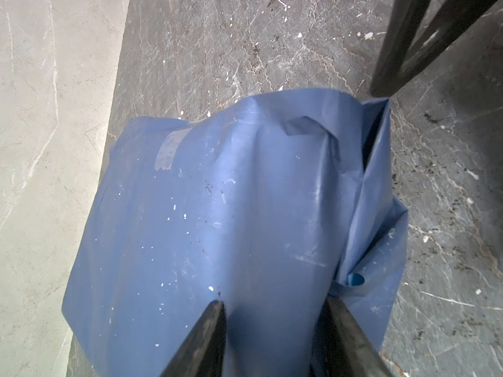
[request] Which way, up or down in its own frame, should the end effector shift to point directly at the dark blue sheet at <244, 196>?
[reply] In the gripper's frame, the vertical direction toward the dark blue sheet at <244, 196> is up.
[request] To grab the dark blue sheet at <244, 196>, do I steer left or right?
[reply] Measured against the claw, the dark blue sheet at <244, 196> lies left.
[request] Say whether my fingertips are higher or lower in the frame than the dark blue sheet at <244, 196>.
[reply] In the frame, the fingertips appear lower than the dark blue sheet at <244, 196>.
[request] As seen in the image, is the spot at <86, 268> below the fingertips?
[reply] No.
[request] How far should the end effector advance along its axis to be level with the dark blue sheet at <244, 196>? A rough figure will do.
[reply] The fingertips would draw level with the dark blue sheet at <244, 196> after a forward move of 2 centimeters.
